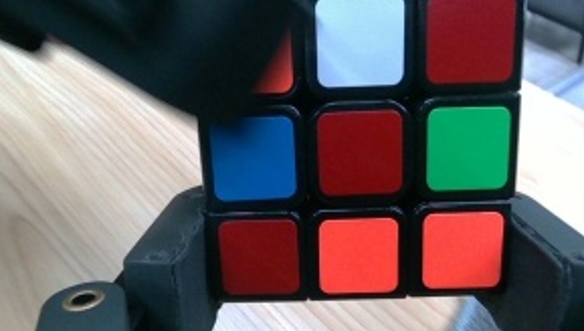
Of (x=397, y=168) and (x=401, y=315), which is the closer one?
(x=397, y=168)

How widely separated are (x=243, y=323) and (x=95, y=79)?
0.211 meters

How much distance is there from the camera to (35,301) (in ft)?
0.559

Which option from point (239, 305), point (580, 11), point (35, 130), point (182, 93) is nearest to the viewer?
point (182, 93)

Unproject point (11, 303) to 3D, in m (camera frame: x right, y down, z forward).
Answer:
(-0.106, 0.053, 0.168)

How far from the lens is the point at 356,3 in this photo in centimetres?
7.3

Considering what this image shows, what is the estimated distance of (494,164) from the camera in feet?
0.256

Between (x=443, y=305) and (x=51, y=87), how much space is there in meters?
0.269

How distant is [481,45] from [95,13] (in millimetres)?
59

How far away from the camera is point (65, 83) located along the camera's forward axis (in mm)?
295

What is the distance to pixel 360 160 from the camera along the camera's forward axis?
7.8 cm

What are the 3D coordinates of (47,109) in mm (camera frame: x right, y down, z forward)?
(-146, -33, 270)

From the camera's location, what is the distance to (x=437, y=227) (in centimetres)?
8.0

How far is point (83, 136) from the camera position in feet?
0.842

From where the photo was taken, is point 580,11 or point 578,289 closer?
point 578,289

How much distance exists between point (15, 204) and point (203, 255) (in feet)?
0.557

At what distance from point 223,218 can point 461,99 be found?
0.047 m

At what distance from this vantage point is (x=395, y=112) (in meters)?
0.076

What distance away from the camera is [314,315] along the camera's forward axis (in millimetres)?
186

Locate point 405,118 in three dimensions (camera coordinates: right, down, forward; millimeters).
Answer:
(20, -8, 76)

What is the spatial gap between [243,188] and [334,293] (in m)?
0.027

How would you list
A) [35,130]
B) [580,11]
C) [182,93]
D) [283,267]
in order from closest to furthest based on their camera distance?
1. [182,93]
2. [283,267]
3. [35,130]
4. [580,11]
